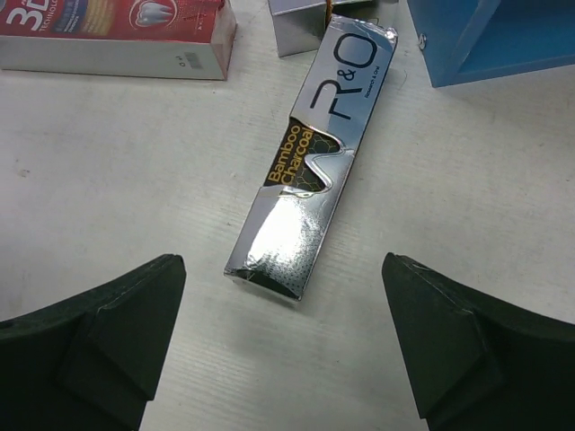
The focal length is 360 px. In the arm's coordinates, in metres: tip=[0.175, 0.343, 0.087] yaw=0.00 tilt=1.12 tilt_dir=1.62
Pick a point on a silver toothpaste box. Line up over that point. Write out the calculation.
Silver toothpaste box: at (284, 229)
Where the gripper would land: (286, 268)
Error right in the image ≈ -0.001 m
Error up in the image ≈ 0.022 m
Image right, in the arm's axes = (cos(yaw), sin(yaw)) = (cos(0.00), sin(0.00)) = (1.000, 0.000)
Image up, in the arm's axes = (-sin(yaw), cos(yaw)) = (0.000, 1.000)
Move = error right × image right + error up × image up = -0.001 × (1.000, 0.000) + 0.022 × (0.000, 1.000) = (-0.001, 0.022) m
Target = tip + move = (0.175, 0.343) + (-0.001, 0.022) = (0.174, 0.365) m
Distance to move = √((-0.001)² + 0.022²) = 0.022 m
Lined up before moving (within 0.02 m)? 0.022 ≥ 0.02, so no
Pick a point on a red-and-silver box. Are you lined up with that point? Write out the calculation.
Red-and-silver box: at (127, 38)
Where the gripper would land: (286, 268)
Error right in the image ≈ -0.111 m
Error up in the image ≈ 0.158 m
Image right, in the arm's axes = (cos(yaw), sin(yaw)) = (cos(0.00), sin(0.00)) = (1.000, 0.000)
Image up, in the arm's axes = (-sin(yaw), cos(yaw)) = (0.000, 1.000)
Move = error right × image right + error up × image up = -0.111 × (1.000, 0.000) + 0.158 × (0.000, 1.000) = (-0.111, 0.158) m
Target = tip + move = (0.175, 0.343) + (-0.111, 0.158) = (0.064, 0.501) m
Distance to move = √((-0.111)² + 0.158²) = 0.193 m
Lined up (within 0.02 m)? 0.193 ≥ 0.02, so no
